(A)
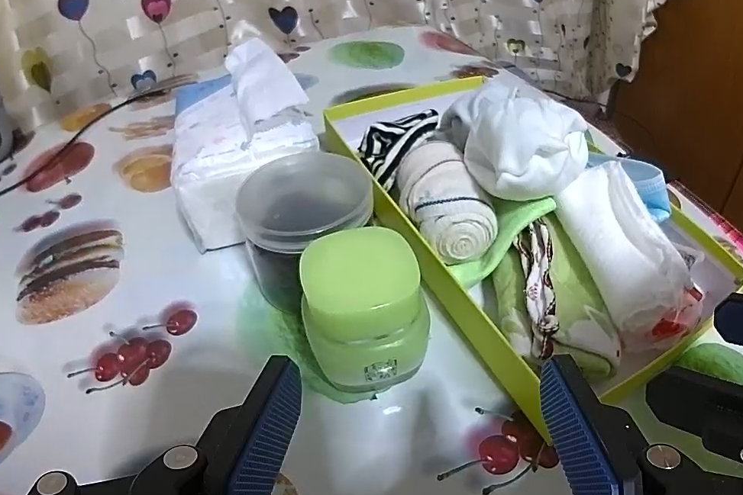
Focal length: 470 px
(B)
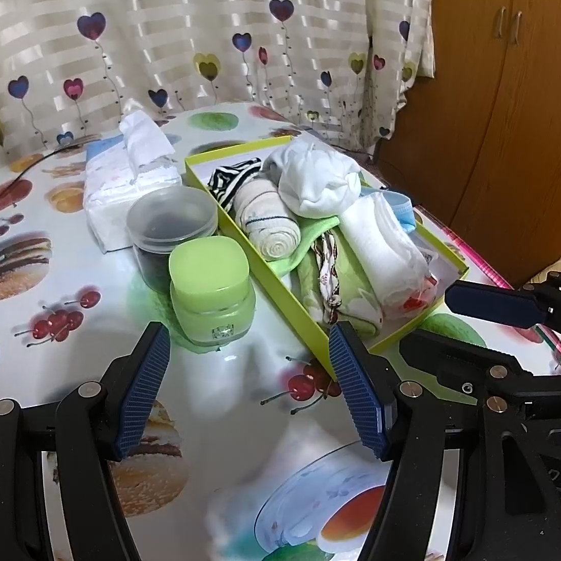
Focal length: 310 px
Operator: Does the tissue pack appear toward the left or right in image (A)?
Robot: Left
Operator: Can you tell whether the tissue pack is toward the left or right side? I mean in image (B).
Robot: Left
